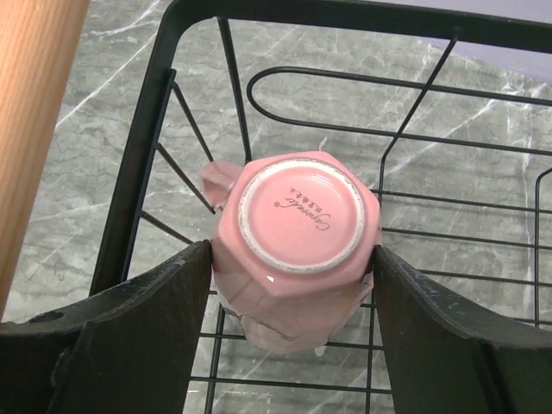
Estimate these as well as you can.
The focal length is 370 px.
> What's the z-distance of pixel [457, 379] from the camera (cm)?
6.2 centimeters
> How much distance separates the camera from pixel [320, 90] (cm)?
30.6 centimeters
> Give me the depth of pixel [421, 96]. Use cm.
19.5 centimeters
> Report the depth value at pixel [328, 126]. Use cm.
28.1 centimeters
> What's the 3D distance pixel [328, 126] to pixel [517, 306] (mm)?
196 millimeters
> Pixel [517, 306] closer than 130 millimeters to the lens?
No
